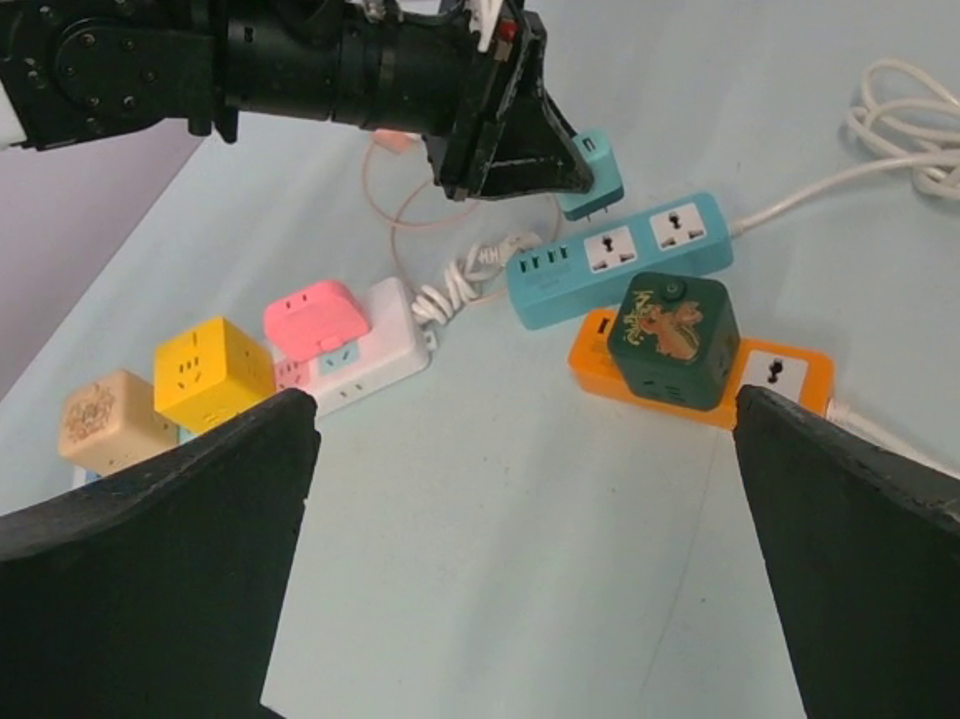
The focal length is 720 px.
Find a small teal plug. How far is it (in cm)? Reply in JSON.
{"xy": [606, 193], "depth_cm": 44.3}
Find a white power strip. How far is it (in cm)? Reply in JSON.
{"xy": [386, 357], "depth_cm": 52.1}
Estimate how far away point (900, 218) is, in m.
0.479
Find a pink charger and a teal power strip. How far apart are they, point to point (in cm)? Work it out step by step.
Pink charger: pixel (311, 320), depth ≈ 51.0 cm
Teal power strip: pixel (566, 278), depth ≈ 50.8 cm
Gap in the image plane ≈ 18.3 cm
Depth gap = 51.0 - 50.8 = 0.2 cm
Total distance = √(gap in the image plane² + depth gap²) = √(18.3² + 0.2²) = 18.3 cm
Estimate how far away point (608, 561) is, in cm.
42.0
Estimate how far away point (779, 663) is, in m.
0.364
